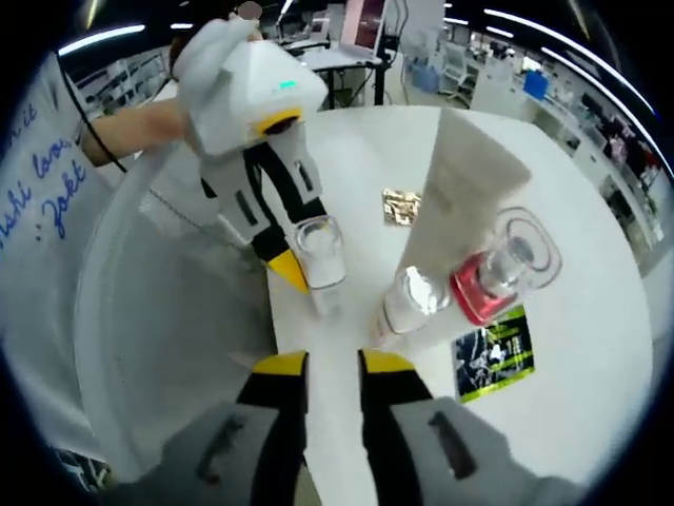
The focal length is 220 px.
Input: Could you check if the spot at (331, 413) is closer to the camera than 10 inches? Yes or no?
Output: Yes
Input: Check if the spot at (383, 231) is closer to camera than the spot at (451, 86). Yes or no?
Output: Yes
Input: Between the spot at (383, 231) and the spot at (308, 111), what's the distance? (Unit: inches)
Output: Approx. 7.7 inches
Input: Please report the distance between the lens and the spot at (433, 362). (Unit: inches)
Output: Approx. 7.4 inches
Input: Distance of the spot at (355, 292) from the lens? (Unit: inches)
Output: Approx. 9.2 inches
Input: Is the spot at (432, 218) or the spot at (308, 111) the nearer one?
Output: The spot at (308, 111)
